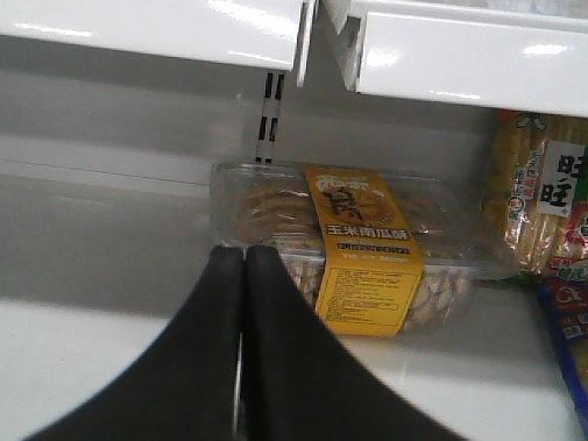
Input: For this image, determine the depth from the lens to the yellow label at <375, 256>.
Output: I'd estimate 426 millimetres.
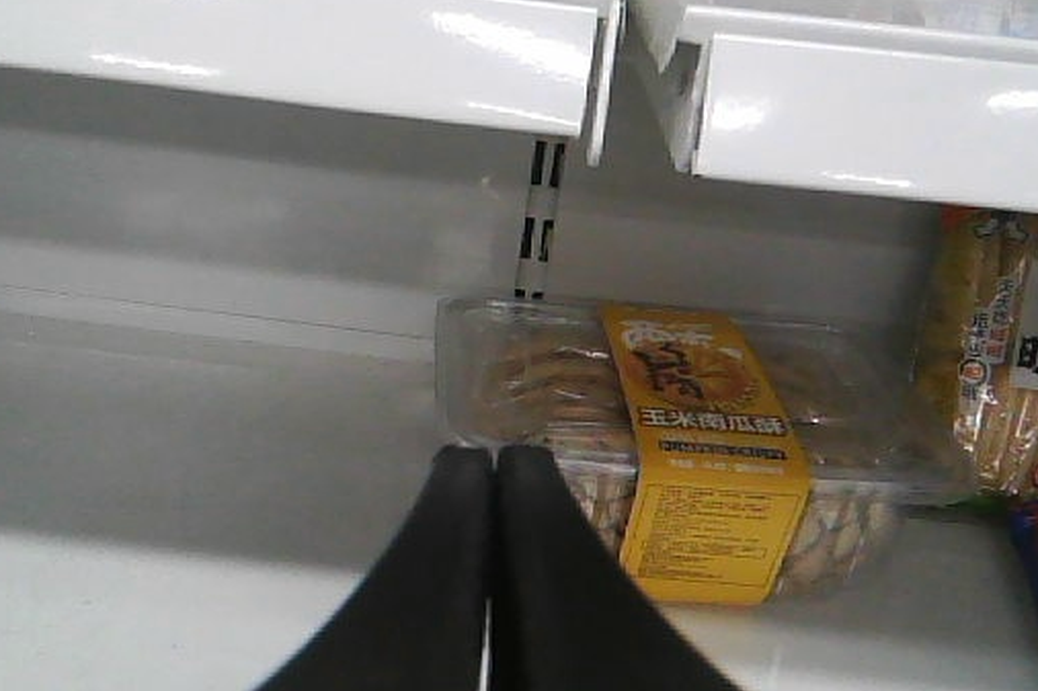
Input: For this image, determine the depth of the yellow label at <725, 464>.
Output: I'd estimate 425 millimetres.
